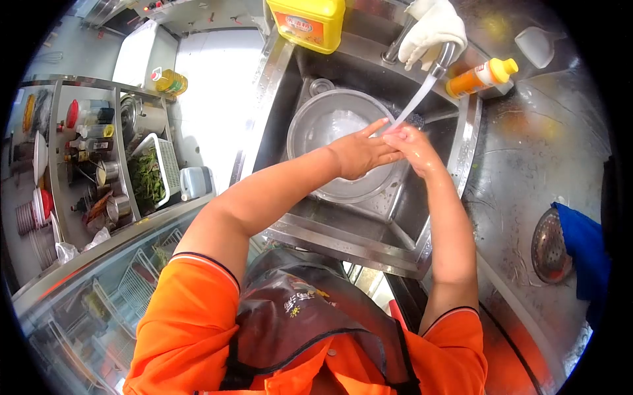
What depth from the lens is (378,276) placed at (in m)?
1.299

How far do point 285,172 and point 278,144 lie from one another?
0.342m

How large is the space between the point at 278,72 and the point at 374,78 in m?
0.276

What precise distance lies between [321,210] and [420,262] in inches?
14.83

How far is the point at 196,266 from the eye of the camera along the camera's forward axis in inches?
7.26

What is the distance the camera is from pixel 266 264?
0.676m

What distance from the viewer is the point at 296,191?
0.312m

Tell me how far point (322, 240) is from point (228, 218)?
286 mm

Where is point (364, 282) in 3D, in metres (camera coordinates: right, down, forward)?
(0.390, 0.526, 1.301)

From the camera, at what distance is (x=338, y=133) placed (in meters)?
0.639

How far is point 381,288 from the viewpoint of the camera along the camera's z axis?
1340mm

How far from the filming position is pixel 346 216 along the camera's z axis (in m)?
0.703

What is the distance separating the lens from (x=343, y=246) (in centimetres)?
48.4

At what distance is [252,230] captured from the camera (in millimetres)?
277

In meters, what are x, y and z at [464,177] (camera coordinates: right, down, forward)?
(0.406, -0.076, 0.407)

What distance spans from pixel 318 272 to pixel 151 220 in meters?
0.739

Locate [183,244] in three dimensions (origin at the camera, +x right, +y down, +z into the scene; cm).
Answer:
(-15.1, 4.6, 21.1)
